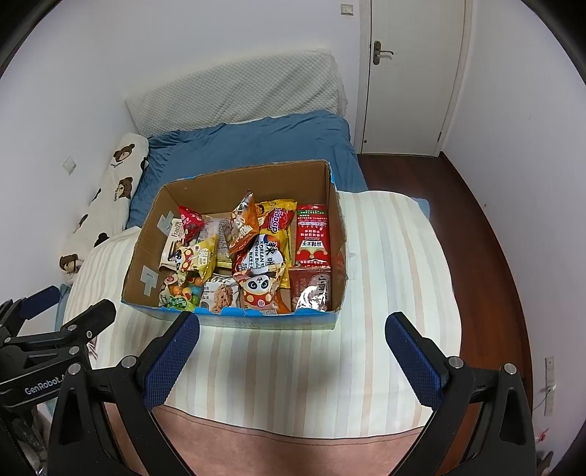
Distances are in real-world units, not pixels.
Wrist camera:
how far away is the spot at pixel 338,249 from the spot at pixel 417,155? 1.947 m
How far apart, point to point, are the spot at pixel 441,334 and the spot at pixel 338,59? 1.519 m
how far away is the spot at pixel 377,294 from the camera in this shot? 0.337 m
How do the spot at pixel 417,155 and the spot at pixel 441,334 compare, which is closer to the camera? The spot at pixel 441,334
